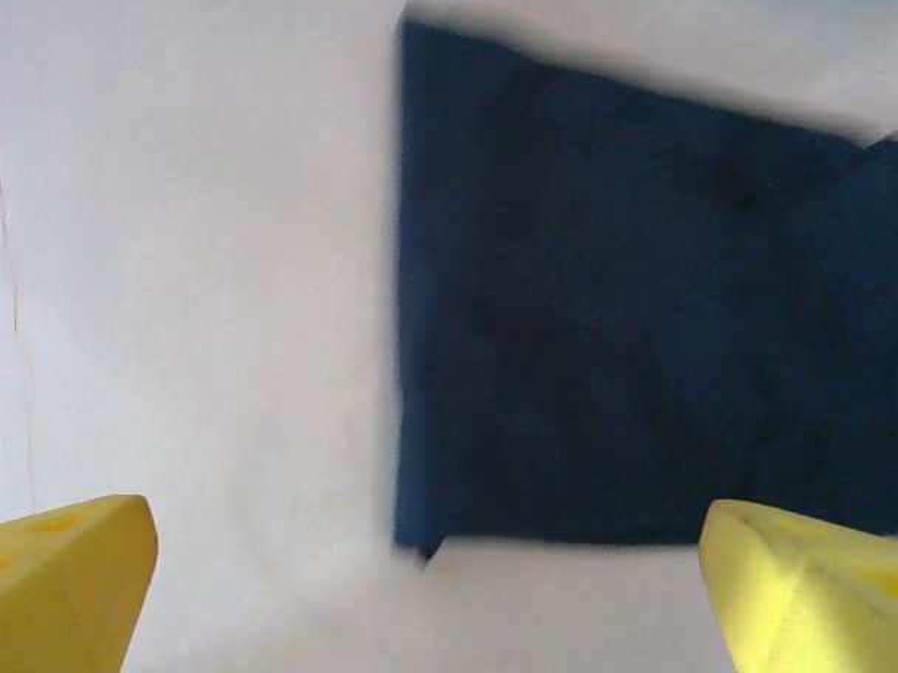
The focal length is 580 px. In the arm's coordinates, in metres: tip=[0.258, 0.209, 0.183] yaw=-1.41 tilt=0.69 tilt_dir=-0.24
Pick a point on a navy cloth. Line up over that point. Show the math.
Navy cloth: at (650, 278)
Going straight down, the gripper lands at: (309, 451)
Error right in the picture ≈ 0.180 m
Error up in the picture ≈ 0.090 m
Picture right, in the arm's axes = (cos(yaw), sin(yaw)) = (cos(-1.41), sin(-1.41)) = (0.160, -0.987)
Picture up, in the arm's axes = (-sin(yaw), cos(yaw)) = (0.987, 0.160)
Move = error right × picture right + error up × picture up = 0.180 × (0.160, -0.987) + 0.090 × (0.987, 0.160) = (0.118, -0.163) m
New position = tip + move = (0.258, 0.209) + (0.118, -0.163) = (0.376, 0.046) m
Distance to move = √(0.118² + (-0.163)²) = 0.201 m
Lined up to begin with (within 0.02 m)? 0.201 ≥ 0.02, so no
